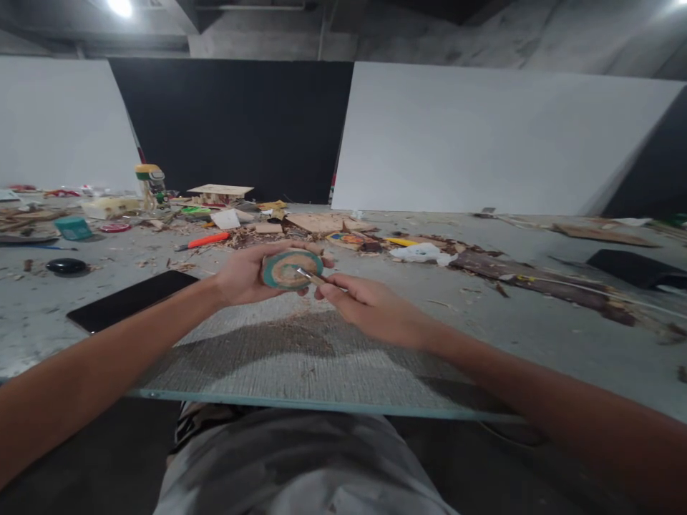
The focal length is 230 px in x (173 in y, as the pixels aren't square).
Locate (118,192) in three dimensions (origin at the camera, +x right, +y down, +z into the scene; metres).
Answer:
(-1.060, -0.416, 0.849)

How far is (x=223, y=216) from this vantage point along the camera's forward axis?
0.61 m

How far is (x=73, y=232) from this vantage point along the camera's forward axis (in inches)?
15.72

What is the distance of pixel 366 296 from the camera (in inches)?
9.20

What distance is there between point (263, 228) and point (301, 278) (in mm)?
413

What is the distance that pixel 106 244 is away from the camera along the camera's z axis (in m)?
0.41

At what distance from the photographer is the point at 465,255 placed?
60.4 cm

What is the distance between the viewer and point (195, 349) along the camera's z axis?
0.747 feet

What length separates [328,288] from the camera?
0.24m

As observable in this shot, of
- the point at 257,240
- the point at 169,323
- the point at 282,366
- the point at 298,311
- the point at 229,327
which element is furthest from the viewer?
the point at 257,240

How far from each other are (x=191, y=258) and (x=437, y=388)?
46.7cm

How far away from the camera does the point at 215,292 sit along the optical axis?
0.21 metres

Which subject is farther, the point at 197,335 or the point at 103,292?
the point at 103,292

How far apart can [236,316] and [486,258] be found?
575mm

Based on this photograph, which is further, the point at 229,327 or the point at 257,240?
the point at 257,240

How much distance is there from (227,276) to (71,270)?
37.2 centimetres

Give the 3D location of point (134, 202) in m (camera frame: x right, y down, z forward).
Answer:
(-0.707, -0.256, 0.626)

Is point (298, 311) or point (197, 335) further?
point (298, 311)

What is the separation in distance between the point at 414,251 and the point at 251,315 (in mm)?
418

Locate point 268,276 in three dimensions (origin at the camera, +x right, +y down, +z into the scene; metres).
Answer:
(-0.084, 0.029, 0.247)

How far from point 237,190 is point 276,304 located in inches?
29.40

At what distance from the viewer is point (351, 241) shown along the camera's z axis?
0.59m

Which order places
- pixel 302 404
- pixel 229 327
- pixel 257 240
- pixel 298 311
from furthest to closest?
pixel 257 240 → pixel 298 311 → pixel 229 327 → pixel 302 404
